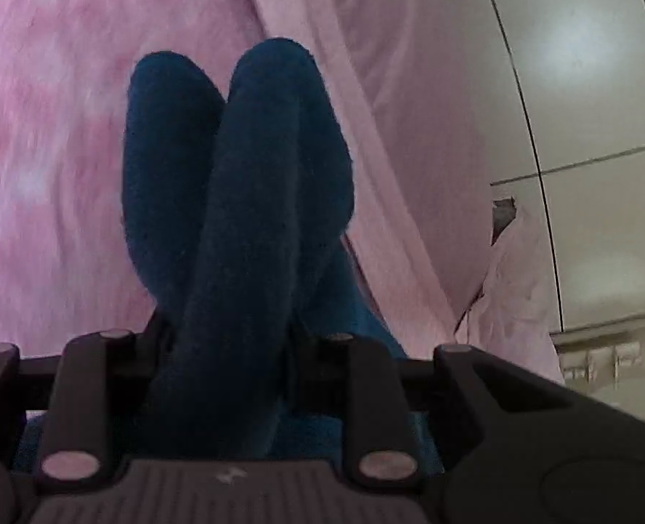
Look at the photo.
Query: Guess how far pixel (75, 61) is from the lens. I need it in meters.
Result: Roughly 0.339m from the viewpoint.
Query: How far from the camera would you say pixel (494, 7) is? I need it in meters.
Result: Roughly 1.706m from the viewpoint.
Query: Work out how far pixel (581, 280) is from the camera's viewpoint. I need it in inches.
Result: Pixel (581, 280) sits about 85.0in away.
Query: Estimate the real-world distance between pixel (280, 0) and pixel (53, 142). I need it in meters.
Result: ~0.345m
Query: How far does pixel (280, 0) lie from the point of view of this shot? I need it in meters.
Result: Pixel (280, 0) sits about 0.553m away.
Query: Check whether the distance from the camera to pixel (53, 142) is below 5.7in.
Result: no
